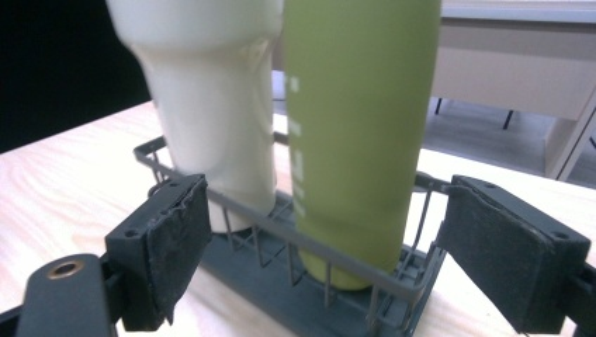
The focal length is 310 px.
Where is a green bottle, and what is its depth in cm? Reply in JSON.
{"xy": [360, 44], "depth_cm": 11.3}
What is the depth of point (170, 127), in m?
0.197
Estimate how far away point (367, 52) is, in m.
0.114
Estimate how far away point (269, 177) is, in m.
0.239
